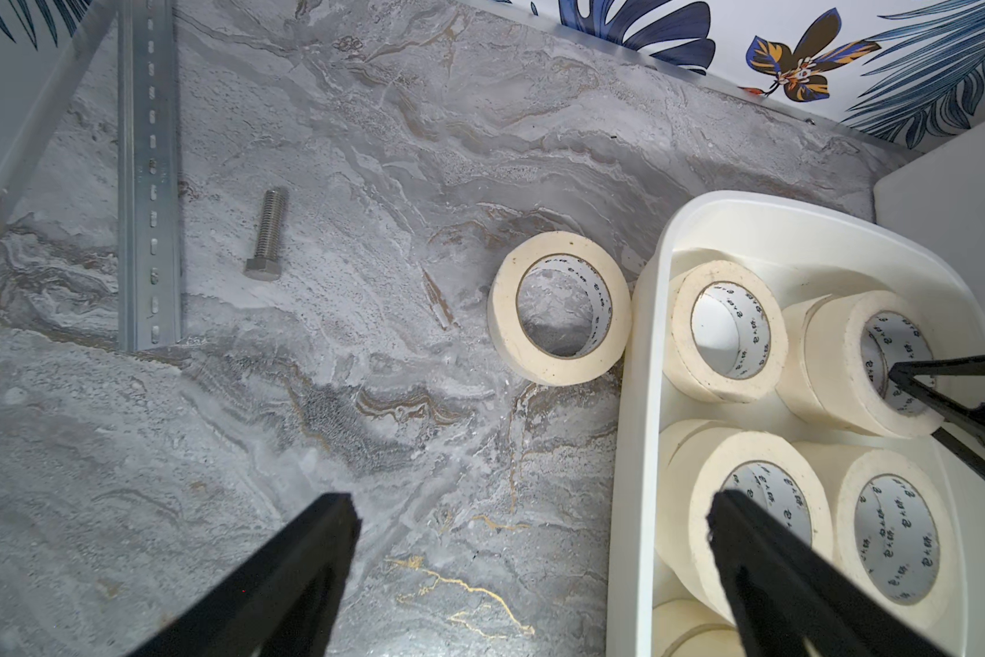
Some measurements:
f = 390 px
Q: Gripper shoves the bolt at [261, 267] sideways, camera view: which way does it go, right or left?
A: left
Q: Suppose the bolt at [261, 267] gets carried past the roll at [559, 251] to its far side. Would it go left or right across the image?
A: right
